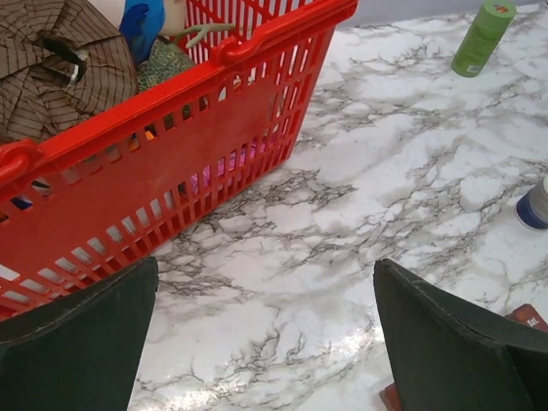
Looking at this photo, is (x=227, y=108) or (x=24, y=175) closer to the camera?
(x=24, y=175)

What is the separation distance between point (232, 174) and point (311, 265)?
0.138m

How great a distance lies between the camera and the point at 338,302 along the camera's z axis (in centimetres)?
42.3

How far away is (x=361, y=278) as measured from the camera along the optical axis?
0.439 meters

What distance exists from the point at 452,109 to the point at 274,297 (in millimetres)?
413

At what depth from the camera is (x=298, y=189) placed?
0.500 m

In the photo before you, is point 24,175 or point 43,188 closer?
point 24,175

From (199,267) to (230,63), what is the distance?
0.802ft

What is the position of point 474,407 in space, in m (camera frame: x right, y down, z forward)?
(0.039, 0.039, 0.071)

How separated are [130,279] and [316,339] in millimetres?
313

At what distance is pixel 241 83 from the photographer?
0.315 m

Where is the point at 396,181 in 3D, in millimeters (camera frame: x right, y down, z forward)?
(165, -33, 516)

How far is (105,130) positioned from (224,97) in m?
0.117

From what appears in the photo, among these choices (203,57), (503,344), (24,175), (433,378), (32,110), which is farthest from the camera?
(203,57)

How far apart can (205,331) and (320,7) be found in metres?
0.321

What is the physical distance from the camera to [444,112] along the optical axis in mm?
591

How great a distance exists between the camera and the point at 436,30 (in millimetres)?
703

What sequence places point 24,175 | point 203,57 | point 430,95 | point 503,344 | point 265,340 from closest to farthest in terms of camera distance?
point 503,344, point 24,175, point 265,340, point 203,57, point 430,95

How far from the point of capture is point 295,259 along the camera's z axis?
0.447 metres

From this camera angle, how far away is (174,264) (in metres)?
0.437

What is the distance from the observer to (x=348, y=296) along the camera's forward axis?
427 mm

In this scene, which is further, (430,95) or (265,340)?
(430,95)

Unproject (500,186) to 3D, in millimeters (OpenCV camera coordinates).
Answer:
(313, -26, 520)
